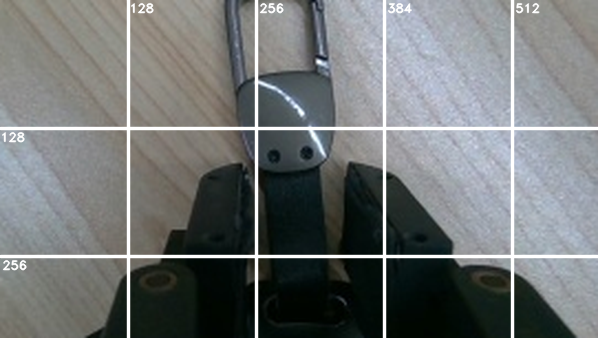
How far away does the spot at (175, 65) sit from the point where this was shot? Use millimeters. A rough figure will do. Roughly 107 millimetres.
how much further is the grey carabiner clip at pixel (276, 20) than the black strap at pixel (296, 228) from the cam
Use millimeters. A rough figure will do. Roughly 22 millimetres.
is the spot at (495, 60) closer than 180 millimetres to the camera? Yes.
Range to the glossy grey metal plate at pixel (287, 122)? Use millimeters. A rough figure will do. Roughly 100 millimetres.
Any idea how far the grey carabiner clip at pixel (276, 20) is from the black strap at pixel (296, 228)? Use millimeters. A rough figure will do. Roughly 49 millimetres.
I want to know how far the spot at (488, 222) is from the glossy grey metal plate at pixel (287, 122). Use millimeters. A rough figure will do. Roughly 52 millimetres.
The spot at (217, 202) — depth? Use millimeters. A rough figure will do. Roughly 77 millimetres.
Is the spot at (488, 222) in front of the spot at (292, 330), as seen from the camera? No.
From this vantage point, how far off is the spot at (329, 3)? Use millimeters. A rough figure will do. Roughly 109 millimetres.
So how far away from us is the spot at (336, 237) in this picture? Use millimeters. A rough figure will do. Roughly 97 millimetres.
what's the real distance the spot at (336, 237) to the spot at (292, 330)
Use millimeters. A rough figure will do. Roughly 22 millimetres.
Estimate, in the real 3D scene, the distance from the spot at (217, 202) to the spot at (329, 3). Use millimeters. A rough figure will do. Roughly 56 millimetres.
